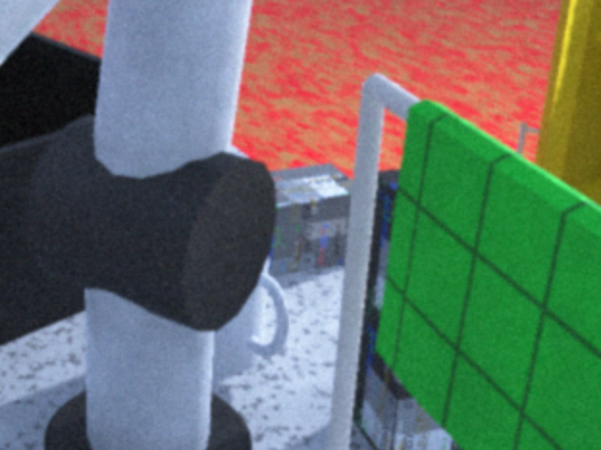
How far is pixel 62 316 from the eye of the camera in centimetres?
93.2

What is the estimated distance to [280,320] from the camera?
0.843 metres

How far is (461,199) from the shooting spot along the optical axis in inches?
17.71

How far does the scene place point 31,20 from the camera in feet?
1.512

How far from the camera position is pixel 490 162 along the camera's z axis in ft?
1.410

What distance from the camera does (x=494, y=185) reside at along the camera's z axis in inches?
16.89

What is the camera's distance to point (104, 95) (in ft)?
2.082

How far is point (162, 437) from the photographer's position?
70.4 cm
